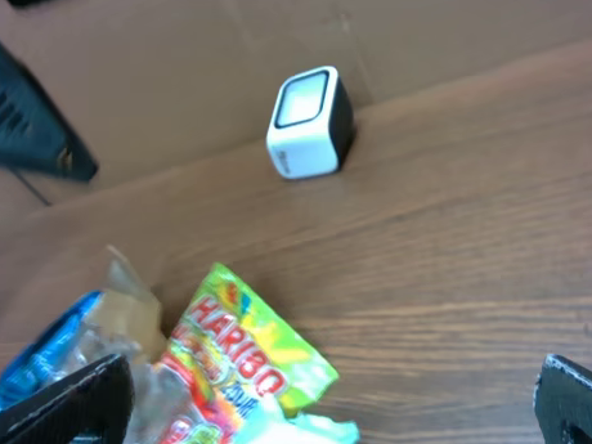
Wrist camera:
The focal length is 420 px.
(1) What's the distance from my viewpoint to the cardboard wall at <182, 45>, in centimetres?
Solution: 65.3 centimetres
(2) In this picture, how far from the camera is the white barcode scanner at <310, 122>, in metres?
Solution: 0.491 metres
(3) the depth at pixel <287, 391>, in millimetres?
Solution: 287 millimetres
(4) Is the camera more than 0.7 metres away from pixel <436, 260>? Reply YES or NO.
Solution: NO
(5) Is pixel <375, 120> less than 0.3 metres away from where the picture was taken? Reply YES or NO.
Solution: NO
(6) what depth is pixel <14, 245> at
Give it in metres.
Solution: 0.898 metres
